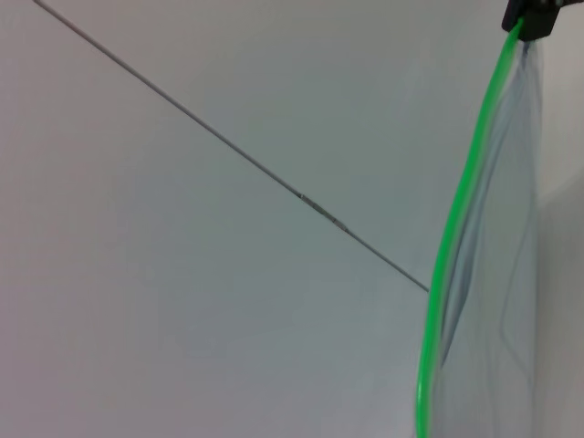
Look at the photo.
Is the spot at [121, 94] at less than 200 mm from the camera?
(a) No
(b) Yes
a
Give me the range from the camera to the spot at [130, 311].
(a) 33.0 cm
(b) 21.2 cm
a
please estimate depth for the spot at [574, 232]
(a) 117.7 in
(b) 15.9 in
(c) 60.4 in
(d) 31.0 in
b
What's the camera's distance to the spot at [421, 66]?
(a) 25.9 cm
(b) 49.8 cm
b
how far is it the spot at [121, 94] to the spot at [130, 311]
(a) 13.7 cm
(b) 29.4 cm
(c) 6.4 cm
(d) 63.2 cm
a
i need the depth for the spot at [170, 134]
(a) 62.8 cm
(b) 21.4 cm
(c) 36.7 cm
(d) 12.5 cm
c
